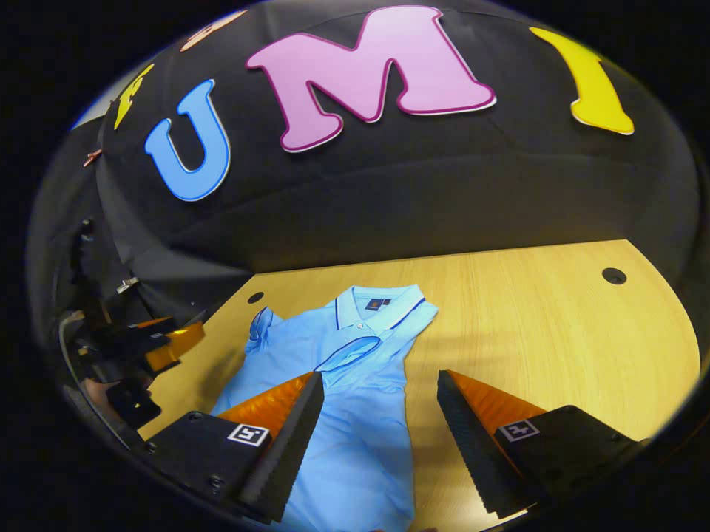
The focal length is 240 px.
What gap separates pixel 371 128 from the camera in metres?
0.313

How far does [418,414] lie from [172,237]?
822mm

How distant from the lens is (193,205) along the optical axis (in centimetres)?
48.1

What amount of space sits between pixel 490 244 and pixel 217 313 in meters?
0.730

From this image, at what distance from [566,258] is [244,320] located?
705 millimetres

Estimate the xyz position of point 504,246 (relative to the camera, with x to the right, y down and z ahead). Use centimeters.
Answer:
(29.3, -4.6, 40.0)

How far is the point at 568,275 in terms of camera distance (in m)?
0.272

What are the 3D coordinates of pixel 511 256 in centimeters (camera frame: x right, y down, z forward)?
(29.2, -2.2, 37.6)

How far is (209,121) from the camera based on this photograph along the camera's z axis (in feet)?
1.038

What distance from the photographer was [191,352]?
471mm

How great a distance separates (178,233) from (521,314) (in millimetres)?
860

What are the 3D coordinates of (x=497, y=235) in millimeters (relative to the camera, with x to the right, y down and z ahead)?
(268, -68, 388)

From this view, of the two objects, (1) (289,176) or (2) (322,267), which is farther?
(2) (322,267)

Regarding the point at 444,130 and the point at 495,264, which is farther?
the point at 495,264

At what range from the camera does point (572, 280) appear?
0.849 feet

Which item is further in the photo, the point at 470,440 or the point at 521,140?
the point at 521,140

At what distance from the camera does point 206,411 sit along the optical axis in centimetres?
28.5

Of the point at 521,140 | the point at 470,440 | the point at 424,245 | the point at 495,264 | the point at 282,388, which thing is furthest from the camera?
the point at 424,245

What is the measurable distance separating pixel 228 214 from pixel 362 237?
32.3 cm

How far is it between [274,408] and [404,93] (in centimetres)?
41.8

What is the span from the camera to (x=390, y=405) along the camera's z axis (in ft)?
0.732

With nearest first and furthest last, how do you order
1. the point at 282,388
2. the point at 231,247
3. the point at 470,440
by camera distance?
the point at 470,440, the point at 282,388, the point at 231,247

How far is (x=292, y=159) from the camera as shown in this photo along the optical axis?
37.9 centimetres
